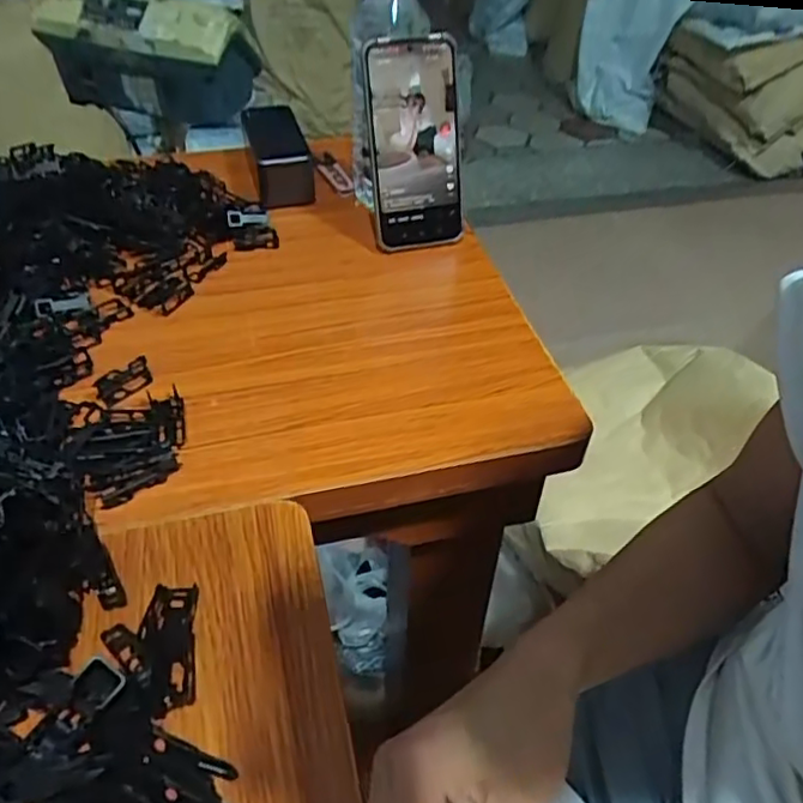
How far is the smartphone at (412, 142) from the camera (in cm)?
59.5
